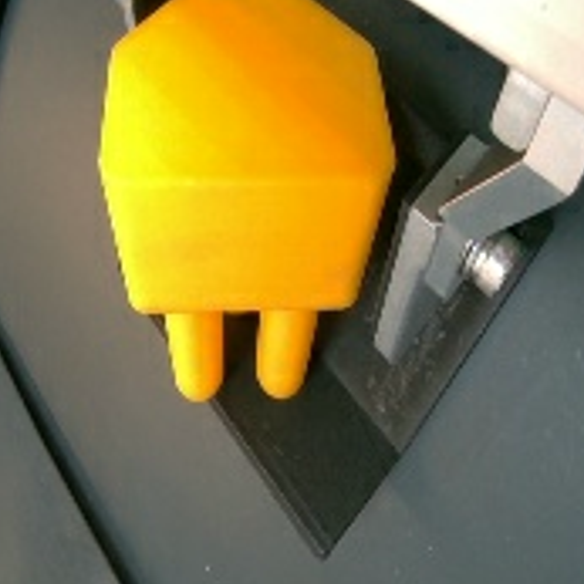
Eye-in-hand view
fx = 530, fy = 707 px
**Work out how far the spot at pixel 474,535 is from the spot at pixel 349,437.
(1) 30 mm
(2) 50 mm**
(2) 50 mm

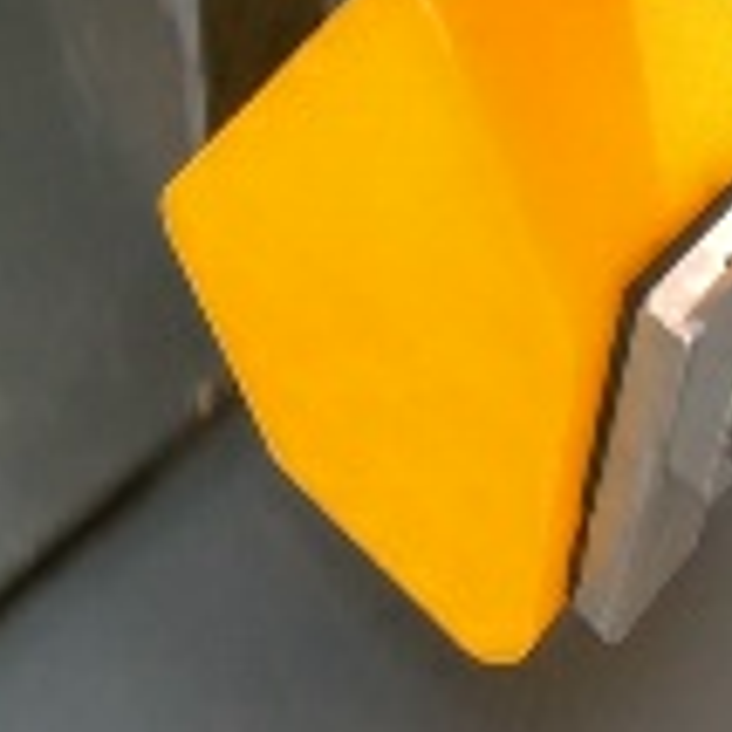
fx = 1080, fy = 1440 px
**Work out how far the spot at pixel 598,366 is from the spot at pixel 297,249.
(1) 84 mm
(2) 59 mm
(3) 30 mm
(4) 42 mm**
(4) 42 mm

